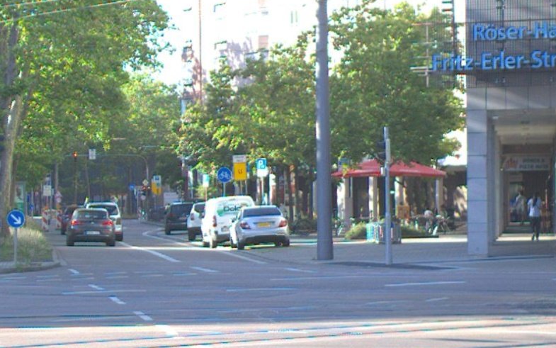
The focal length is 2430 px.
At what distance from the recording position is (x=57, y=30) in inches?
2941

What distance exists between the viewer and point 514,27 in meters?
63.2

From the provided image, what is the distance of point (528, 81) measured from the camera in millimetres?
64396

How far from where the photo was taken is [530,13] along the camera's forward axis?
2545 inches

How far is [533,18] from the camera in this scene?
63.3 meters
